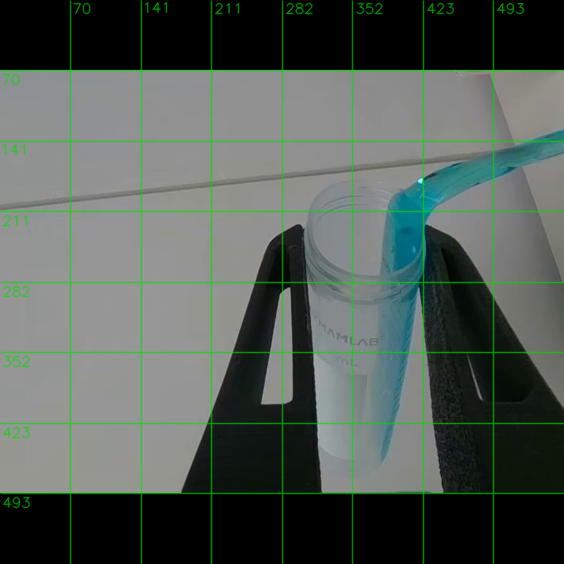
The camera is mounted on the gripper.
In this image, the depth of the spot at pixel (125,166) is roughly 46.2 centimetres.
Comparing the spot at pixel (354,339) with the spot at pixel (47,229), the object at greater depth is the spot at pixel (47,229).
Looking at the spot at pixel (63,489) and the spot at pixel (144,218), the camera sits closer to the spot at pixel (63,489).
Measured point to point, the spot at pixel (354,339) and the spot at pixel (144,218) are 34.8 centimetres apart.
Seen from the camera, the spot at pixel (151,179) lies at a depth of 45.5 centimetres.
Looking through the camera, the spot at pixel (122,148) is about 46.8 centimetres away.
